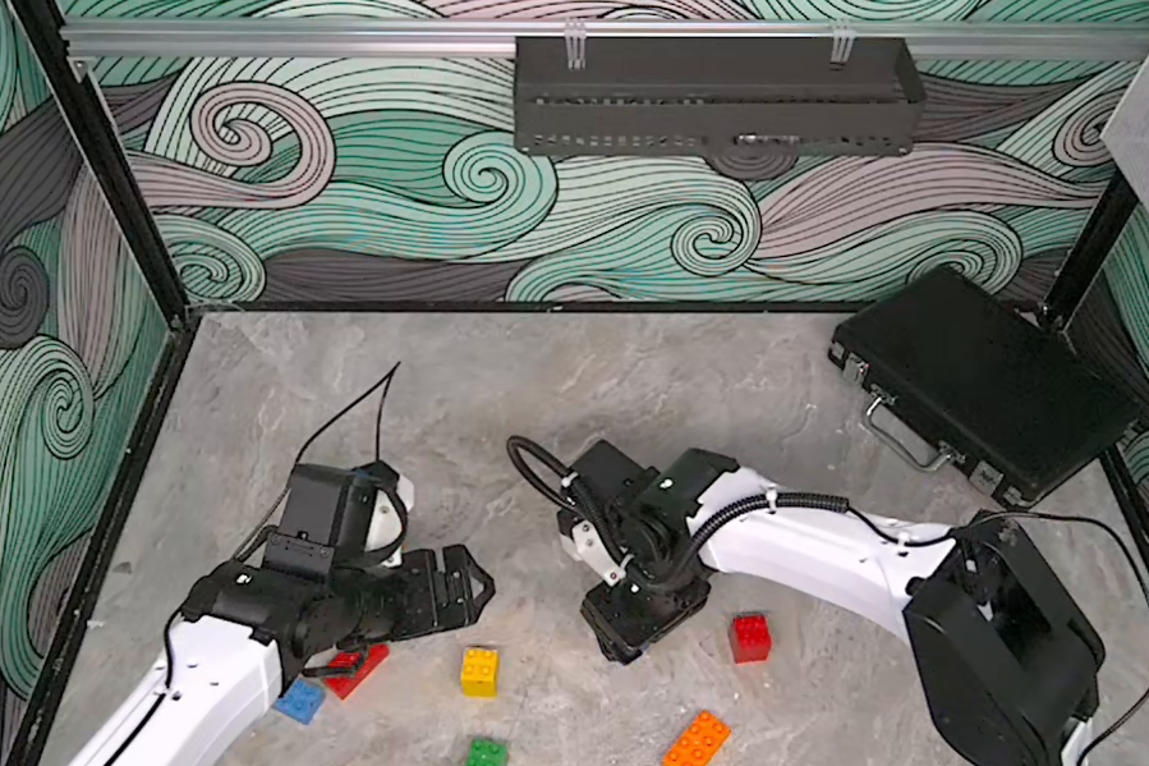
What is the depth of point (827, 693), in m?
0.904
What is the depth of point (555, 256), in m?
1.219
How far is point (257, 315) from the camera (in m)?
1.239
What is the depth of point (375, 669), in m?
0.916
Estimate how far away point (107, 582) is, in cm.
98.7
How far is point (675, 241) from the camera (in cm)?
121.6
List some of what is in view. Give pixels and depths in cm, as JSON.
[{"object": "yellow square lego brick", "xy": [481, 669], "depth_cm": 88.0}, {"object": "green square lego brick", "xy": [485, 761], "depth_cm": 82.2}]
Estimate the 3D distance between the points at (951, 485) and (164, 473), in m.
0.904
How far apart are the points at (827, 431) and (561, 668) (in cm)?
43.3
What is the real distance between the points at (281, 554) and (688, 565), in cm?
28.6
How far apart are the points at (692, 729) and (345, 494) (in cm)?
41.9
